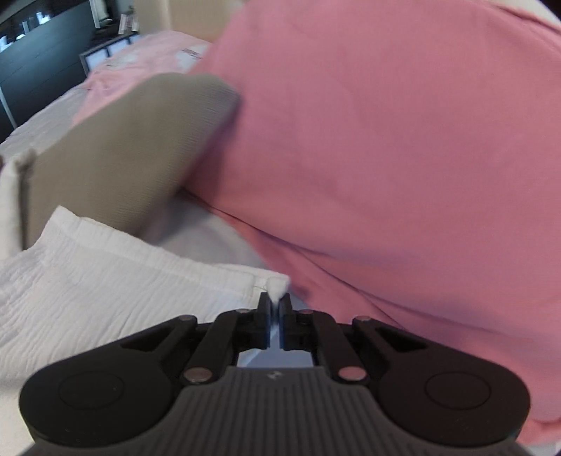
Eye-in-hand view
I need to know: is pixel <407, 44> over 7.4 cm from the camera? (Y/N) Y
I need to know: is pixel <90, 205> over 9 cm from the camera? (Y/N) Y
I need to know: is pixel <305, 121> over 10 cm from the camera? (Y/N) Y
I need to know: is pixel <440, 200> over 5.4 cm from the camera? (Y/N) Y
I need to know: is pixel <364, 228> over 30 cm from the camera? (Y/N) N
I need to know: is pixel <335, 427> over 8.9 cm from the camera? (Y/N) N
